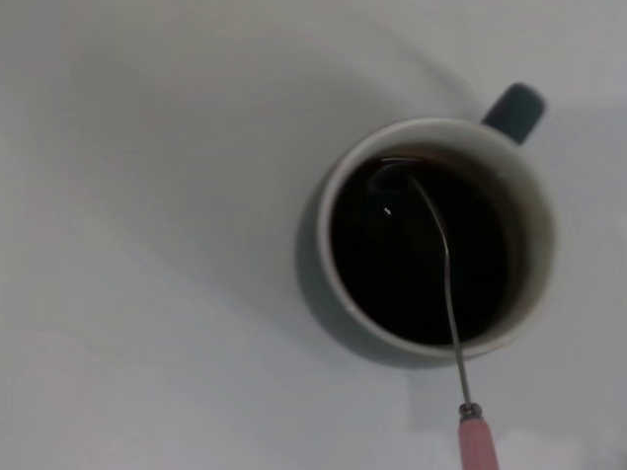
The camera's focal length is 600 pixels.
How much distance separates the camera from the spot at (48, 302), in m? 0.264
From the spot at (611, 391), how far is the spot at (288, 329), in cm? 14.8
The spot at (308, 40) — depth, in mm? 290
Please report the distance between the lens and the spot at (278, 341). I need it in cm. 26.6
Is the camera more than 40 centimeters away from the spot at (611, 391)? Nope
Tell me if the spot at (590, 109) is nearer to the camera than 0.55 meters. Yep
